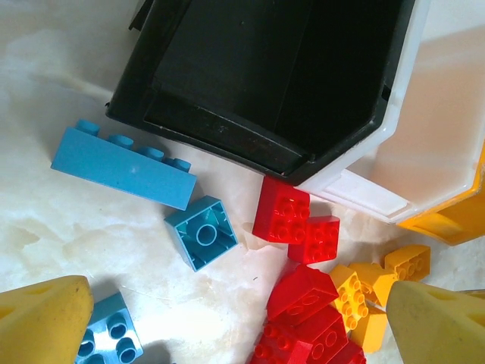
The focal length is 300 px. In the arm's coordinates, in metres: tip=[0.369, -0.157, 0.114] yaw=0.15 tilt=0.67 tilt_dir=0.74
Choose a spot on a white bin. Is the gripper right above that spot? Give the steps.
White bin: at (432, 114)
Going straight down, the gripper lands at: (146, 227)
Error right in the image ≈ 0.230 m
Error up in the image ≈ 0.078 m
Image right, in the arm's axes = (cos(yaw), sin(yaw)) = (cos(0.15), sin(0.15)) = (0.989, 0.149)
Image up, in the arm's axes = (-sin(yaw), cos(yaw)) = (-0.149, 0.989)
Move = error right × image right + error up × image up = 0.230 × (0.989, 0.149) + 0.078 × (-0.149, 0.989) = (0.216, 0.111) m
Target = tip + move = (0.369, -0.157) + (0.216, 0.111) = (0.585, -0.046) m
Length of the move = √(0.216² + 0.111²) = 0.243 m
Lined up (within 0.02 m)? 0.243 ≥ 0.02, so no
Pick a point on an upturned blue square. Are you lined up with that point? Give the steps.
Upturned blue square: at (201, 233)
Going straight down, the gripper lands at: (146, 227)
Error right in the image ≈ 0.026 m
Error up in the image ≈ -0.003 m
Image right, in the arm's axes = (cos(yaw), sin(yaw)) = (cos(0.15), sin(0.15)) = (0.989, 0.149)
Image up, in the arm's axes = (-sin(yaw), cos(yaw)) = (-0.149, 0.989)
Move = error right × image right + error up × image up = 0.026 × (0.989, 0.149) + (-0.003) × (-0.149, 0.989) = (0.026, 0.001) m
Target = tip + move = (0.369, -0.157) + (0.026, 0.001) = (0.395, -0.156) m
Length of the move = √(0.026² + 0.001²) = 0.026 m
Lined up (within 0.02 m)? 0.026 ≥ 0.02, so no
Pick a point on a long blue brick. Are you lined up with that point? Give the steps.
Long blue brick: at (121, 163)
Going straight down, the gripper lands at: (146, 227)
Error right in the image ≈ -0.020 m
Error up in the image ≈ 0.039 m
Image right, in the arm's axes = (cos(yaw), sin(yaw)) = (cos(0.15), sin(0.15)) = (0.989, 0.149)
Image up, in the arm's axes = (-sin(yaw), cos(yaw)) = (-0.149, 0.989)
Move = error right × image right + error up × image up = -0.020 × (0.989, 0.149) + 0.039 × (-0.149, 0.989) = (-0.026, 0.036) m
Target = tip + move = (0.369, -0.157) + (-0.026, 0.036) = (0.343, -0.121) m
Length of the move = √((-0.026)² + 0.036²) = 0.044 m
Lined up (within 0.02 m)? 0.044 ≥ 0.02, so no
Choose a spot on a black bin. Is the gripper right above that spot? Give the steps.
Black bin: at (265, 68)
Going straight down, the gripper lands at: (146, 227)
Error right in the image ≈ 0.080 m
Error up in the image ≈ 0.102 m
Image right, in the arm's axes = (cos(yaw), sin(yaw)) = (cos(0.15), sin(0.15)) = (0.989, 0.149)
Image up, in the arm's axes = (-sin(yaw), cos(yaw)) = (-0.149, 0.989)
Move = error right × image right + error up × image up = 0.080 × (0.989, 0.149) + 0.102 × (-0.149, 0.989) = (0.064, 0.113) m
Target = tip + move = (0.369, -0.157) + (0.064, 0.113) = (0.433, -0.044) m
Length of the move = √(0.064² + 0.113²) = 0.130 m
Lined up (within 0.02 m)? 0.130 ≥ 0.02, so no
